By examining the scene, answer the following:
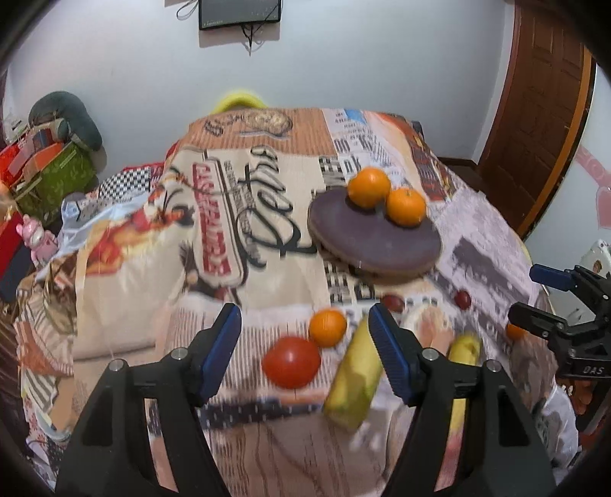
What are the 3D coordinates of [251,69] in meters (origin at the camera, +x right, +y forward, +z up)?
(-0.292, 0.963, 0.934)

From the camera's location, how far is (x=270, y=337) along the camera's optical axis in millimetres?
218

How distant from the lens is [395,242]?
311 millimetres

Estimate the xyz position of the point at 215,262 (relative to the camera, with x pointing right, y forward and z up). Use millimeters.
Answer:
(-110, 271, -19)

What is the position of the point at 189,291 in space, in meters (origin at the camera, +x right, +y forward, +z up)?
(-0.121, 0.218, -0.046)

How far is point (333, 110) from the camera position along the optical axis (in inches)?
23.54

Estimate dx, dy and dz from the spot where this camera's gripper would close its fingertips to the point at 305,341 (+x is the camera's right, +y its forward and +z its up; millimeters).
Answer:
(0, 54, -44)

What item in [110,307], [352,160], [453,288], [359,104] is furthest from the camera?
[359,104]

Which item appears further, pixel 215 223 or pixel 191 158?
pixel 191 158

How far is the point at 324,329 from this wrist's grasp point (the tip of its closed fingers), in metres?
0.080

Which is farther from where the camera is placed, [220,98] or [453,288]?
[220,98]

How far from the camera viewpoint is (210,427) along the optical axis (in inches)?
5.75

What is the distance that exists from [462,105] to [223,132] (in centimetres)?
193.8

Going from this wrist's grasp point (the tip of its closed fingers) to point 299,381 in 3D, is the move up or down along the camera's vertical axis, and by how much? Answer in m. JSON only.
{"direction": "down", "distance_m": 0.073}

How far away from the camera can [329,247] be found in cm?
26.6

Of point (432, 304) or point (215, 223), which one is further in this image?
point (215, 223)

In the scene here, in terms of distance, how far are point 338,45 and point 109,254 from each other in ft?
4.617

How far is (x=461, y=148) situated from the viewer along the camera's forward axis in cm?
170.2

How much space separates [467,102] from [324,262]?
2.068 meters

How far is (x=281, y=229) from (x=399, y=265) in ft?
0.523

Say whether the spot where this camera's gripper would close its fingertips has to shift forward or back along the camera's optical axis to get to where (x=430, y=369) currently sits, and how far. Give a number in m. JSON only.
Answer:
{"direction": "back", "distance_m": 0.066}

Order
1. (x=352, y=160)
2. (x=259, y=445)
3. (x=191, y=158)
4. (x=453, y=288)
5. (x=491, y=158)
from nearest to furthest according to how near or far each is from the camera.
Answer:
(x=259, y=445), (x=453, y=288), (x=191, y=158), (x=352, y=160), (x=491, y=158)

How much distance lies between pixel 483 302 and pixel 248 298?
1.009ft

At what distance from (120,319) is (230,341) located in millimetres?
209

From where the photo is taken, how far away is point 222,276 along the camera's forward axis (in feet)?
0.857

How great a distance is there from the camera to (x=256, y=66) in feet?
3.141

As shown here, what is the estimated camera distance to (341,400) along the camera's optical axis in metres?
0.153
